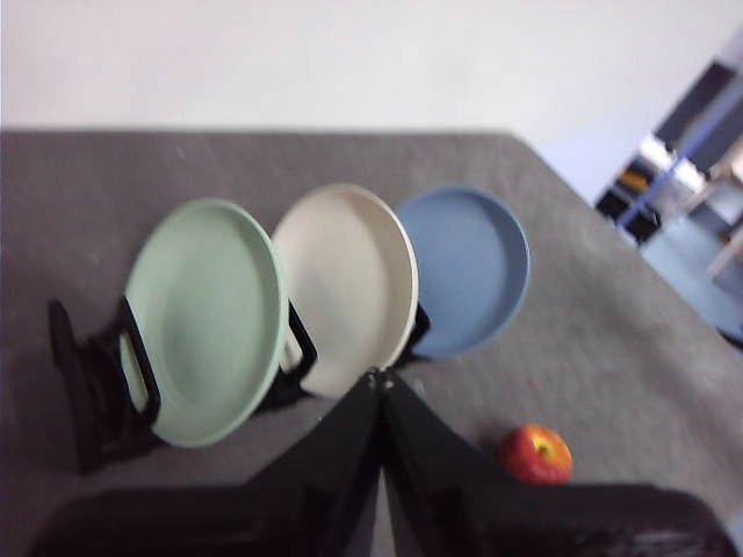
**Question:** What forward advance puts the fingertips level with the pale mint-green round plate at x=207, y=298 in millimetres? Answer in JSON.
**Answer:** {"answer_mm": 303}

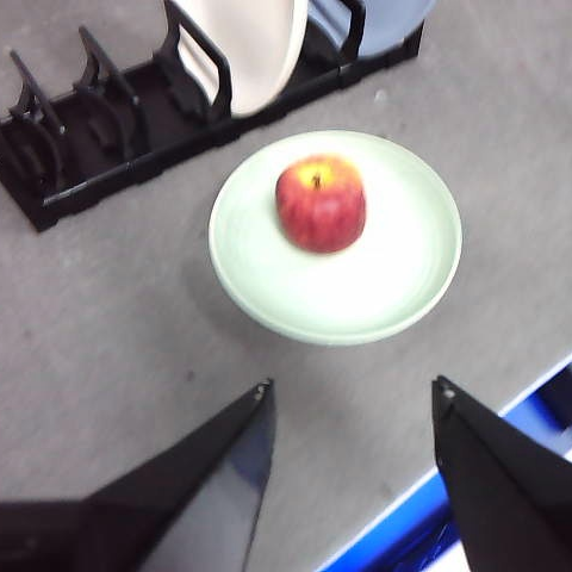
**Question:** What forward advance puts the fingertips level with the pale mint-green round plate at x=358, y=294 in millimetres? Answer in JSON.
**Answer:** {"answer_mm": 281}

